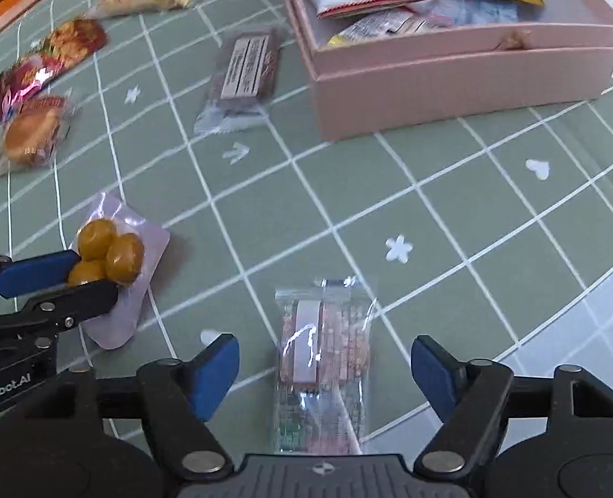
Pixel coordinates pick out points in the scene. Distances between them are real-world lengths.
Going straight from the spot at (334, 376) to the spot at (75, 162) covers 22 centimeters.
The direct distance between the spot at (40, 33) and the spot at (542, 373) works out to 54 centimeters.
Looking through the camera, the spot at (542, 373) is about 16 centimeters away.
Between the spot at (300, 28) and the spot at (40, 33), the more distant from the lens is the spot at (40, 33).
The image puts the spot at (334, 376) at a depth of 17 centimeters.
